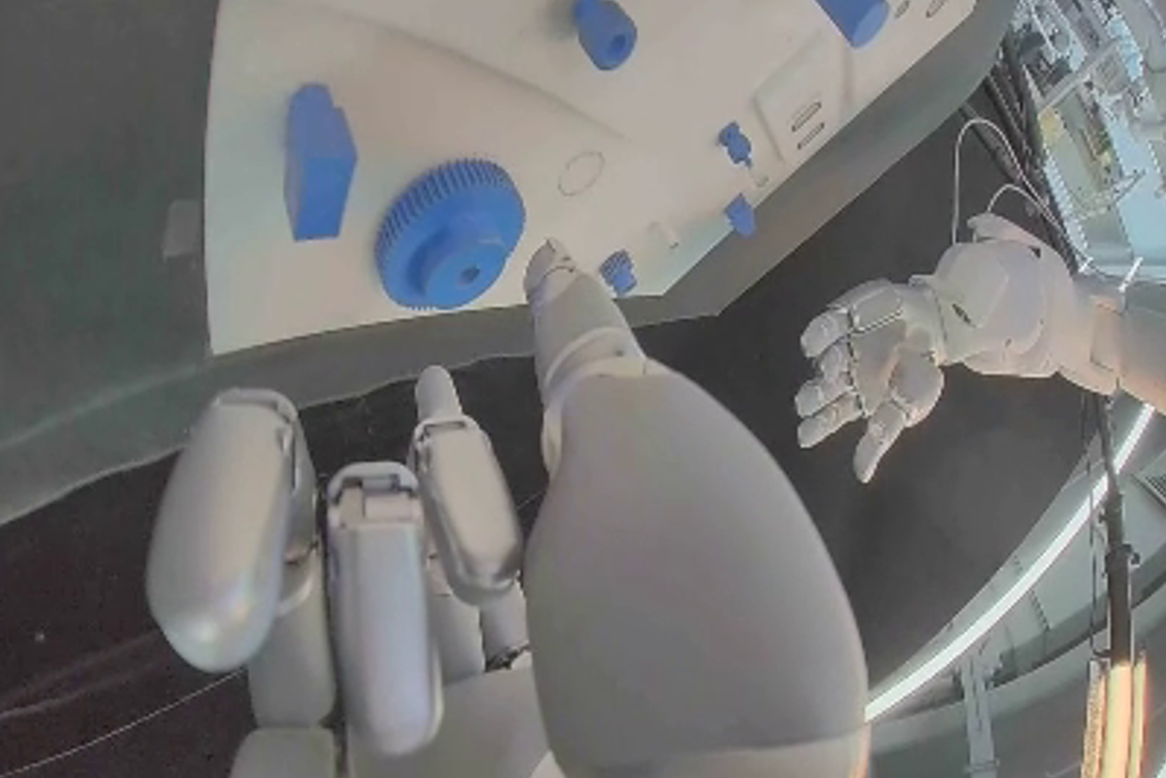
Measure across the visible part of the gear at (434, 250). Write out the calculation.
Real span ~ 5.8 cm
Edges: (389, 296), (509, 176)
Apparent span = sqrt((509 - 389)**2 + (296 - 176)**2) = 170 px
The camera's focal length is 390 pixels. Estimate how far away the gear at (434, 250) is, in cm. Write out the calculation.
Distance = focal length * real span / apparent span = 390 * 5.8 / 170 = 13.3 cm
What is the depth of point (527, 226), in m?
0.179
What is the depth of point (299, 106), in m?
0.070
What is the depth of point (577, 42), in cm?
8.9
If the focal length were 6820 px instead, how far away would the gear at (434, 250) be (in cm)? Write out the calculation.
Distance = focal length * real span / apparent span = 6820 * 5.8 / 170 = 232.7 cm
